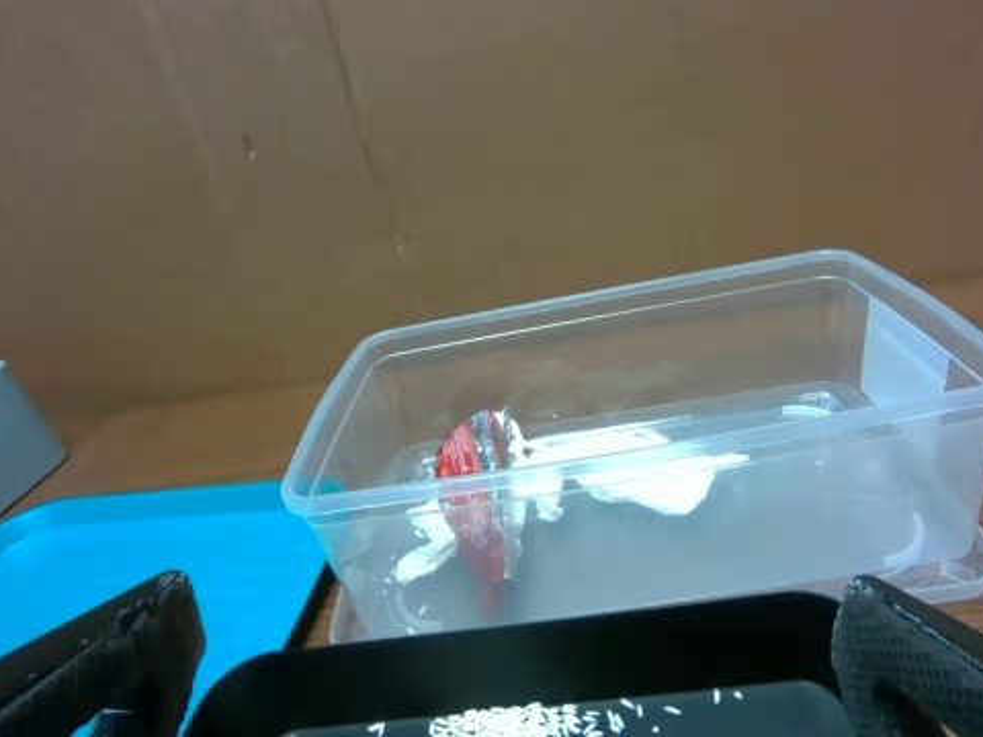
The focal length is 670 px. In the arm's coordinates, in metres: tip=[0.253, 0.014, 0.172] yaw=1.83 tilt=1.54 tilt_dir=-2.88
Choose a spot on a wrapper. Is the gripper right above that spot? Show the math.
Wrapper: at (482, 498)
Where the gripper would land: below the picture
Offset right in the picture ~ -0.033 m
Offset up in the picture ~ 0.150 m
Picture right, in the arm's axes = (cos(yaw), sin(yaw)) = (cos(1.83), sin(1.83)) = (-0.256, 0.967)
Picture up, in the arm's axes = (-sin(yaw), cos(yaw)) = (-0.967, -0.256)
Move = offset right * picture right + offset up * picture up = -0.033 * (-0.256, 0.967) + 0.150 * (-0.967, -0.256) = (-0.137, -0.070) m
Goal = tip + move = (0.253, 0.014) + (-0.137, -0.070) = (0.116, -0.056) m
Distance to move = sqrt((-0.137)**2 + (-0.070)**2) = 0.154 m
Lined up (within 0.02 m)? 0.154 >= 0.02, so no
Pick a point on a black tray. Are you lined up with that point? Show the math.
Black tray: at (562, 654)
Where the gripper would land: below the picture
Offset right in the picture ~ -0.013 m
Offset up in the picture ~ 0.128 m
Picture right, in the arm's axes = (cos(yaw), sin(yaw)) = (cos(1.83), sin(1.83)) = (-0.256, 0.967)
Picture up, in the arm's axes = (-sin(yaw), cos(yaw)) = (-0.967, -0.256)
Move = offset right * picture right + offset up * picture up = -0.013 * (-0.256, 0.967) + 0.128 * (-0.967, -0.256) = (-0.120, -0.045) m
Goal = tip + move = (0.253, 0.014) + (-0.120, -0.045) = (0.133, -0.031) m
Distance to move = sqrt((-0.120)**2 + (-0.045)**2) = 0.128 m
Lined up (within 0.02 m)? 0.128 >= 0.02, so no
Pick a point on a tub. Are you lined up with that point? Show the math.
Tub: at (891, 451)
Where the gripper would land: below the picture
Offset right in the picture ~ 0.131 m
Offset up in the picture ~ 0.152 m
Picture right, in the arm's axes = (cos(yaw), sin(yaw)) = (cos(1.83), sin(1.83)) = (-0.256, 0.967)
Picture up, in the arm's axes = (-sin(yaw), cos(yaw)) = (-0.967, -0.256)
Move = offset right * picture right + offset up * picture up = 0.131 * (-0.256, 0.967) + 0.152 * (-0.967, -0.256) = (-0.181, 0.088) m
Goal = tip + move = (0.253, 0.014) + (-0.181, 0.088) = (0.072, 0.102) m
Distance to move = sqrt((-0.181)**2 + 0.088**2) = 0.201 m
Lined up (within 0.02 m)? 0.201 >= 0.02, so no
